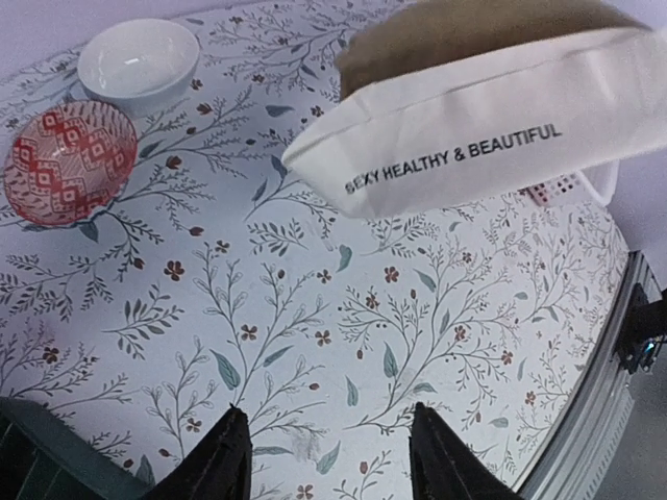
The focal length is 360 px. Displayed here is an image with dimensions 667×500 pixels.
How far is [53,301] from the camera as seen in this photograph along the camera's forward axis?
0.737 feet

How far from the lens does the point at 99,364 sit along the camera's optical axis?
223 millimetres

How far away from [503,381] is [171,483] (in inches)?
14.63

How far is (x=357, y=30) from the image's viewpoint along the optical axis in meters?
0.485

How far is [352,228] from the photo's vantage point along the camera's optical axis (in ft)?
1.123

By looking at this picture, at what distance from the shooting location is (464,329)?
34.3 centimetres

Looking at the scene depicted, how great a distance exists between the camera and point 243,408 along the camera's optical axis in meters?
0.249

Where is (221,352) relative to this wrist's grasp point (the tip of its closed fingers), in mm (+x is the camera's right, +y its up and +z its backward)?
(-86, -32, -167)

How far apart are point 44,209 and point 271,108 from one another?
0.825 ft

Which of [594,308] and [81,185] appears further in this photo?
[594,308]

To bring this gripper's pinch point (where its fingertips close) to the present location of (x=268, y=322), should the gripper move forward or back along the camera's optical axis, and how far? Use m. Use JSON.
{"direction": "forward", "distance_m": 0.188}

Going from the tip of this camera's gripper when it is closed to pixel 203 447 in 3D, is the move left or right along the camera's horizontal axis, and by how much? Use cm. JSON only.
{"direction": "left", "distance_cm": 3.0}

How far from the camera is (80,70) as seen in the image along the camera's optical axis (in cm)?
23.7

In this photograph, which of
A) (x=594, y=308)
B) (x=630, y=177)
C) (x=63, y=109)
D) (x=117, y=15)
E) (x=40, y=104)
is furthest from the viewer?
(x=630, y=177)

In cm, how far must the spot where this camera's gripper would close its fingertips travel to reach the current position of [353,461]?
21.1

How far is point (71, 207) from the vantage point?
0.245 m

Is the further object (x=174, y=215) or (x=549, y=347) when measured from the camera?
(x=549, y=347)

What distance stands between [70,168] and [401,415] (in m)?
0.371

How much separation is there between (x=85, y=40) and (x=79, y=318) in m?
0.338

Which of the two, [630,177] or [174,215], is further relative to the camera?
[630,177]

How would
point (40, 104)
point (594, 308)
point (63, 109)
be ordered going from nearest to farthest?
point (63, 109) → point (40, 104) → point (594, 308)

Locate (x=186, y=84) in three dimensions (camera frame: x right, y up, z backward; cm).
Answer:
(-13.1, 14.5, -28.2)

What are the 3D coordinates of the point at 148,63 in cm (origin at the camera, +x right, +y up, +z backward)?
(-18.8, 18.8, -30.1)

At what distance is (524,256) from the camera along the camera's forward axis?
417 millimetres

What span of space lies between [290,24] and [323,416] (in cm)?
48.8

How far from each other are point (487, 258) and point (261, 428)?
12.01 inches

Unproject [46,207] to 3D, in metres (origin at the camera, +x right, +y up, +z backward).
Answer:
(-0.237, 0.031, -0.231)
